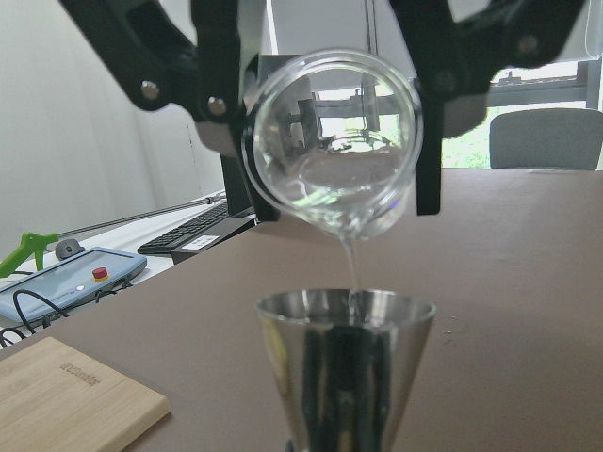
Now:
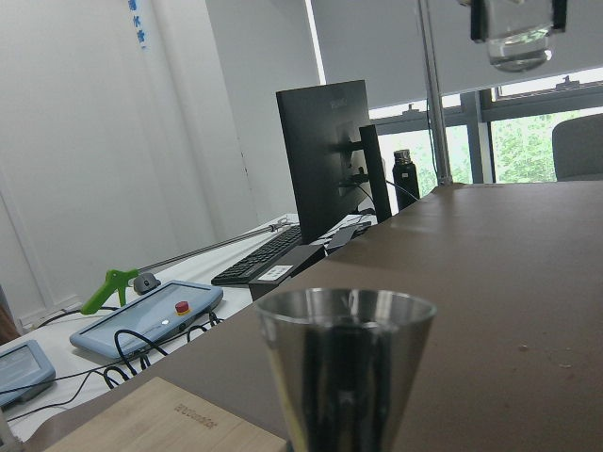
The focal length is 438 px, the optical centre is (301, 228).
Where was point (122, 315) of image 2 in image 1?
[37, 280]
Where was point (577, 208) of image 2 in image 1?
[492, 192]
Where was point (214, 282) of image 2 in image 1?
[140, 251]
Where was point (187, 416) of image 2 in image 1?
[72, 374]
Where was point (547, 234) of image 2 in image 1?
[460, 215]
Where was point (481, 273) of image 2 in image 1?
[392, 247]
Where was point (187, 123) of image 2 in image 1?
hidden
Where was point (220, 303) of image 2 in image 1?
[143, 271]
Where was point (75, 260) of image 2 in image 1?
[3, 225]
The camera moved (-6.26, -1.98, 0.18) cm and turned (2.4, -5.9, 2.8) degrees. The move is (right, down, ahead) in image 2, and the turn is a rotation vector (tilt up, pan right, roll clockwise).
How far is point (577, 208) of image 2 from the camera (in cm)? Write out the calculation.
Match in image 1: (492, 192)
Lens distortion: small
Corrected for the turn = (492, 192) rotated by (-2.4, 5.9, -2.8) degrees = (546, 198)
Parallax in x = 546 - 577 = -31 px
Pixels from centre = 546 - 301 = 245 px
Depth = (focal length * move right - pixels from centre * move ahead) / parallax = (438 * (-6.26) - 245 * 0.18) / (-31) = (-2741.88 - 44.1) / (-31) = -2785.98 / (-31) = 89.9 cm
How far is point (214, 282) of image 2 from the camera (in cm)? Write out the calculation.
Match in image 1: (140, 251)
Lens distortion: small
Corrected for the turn = (140, 251) rotated by (-2.4, 5.9, -2.8) degrees = (191, 275)
Parallax in x = 191 - 214 = -23 px
Pixels from centre = 191 - 301 = -110 px
Depth = (focal length * move right - pixels from centre * move ahead) / parallax = (438 * (-6.26) - (-110) * 0.18) / (-23) = (-2741.88 - (-19.8)) / (-23) = -2722.08 / (-23) = 118.4 cm
